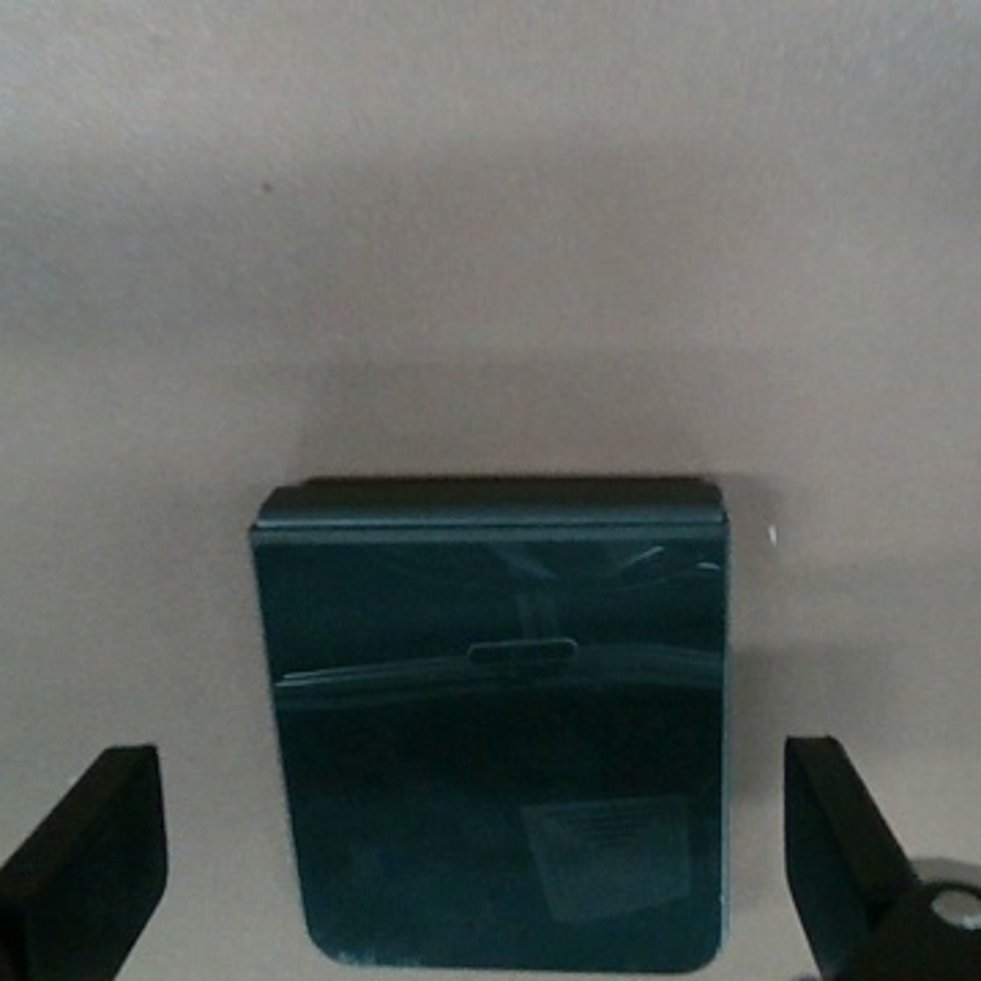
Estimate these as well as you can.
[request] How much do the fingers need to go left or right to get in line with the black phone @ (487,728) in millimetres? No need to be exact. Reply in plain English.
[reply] Just about 2 mm right.
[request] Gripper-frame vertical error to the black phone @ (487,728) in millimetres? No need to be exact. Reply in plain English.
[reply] Offset is 7 mm up.
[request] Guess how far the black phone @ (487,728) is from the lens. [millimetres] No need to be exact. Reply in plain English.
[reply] About 160 mm.
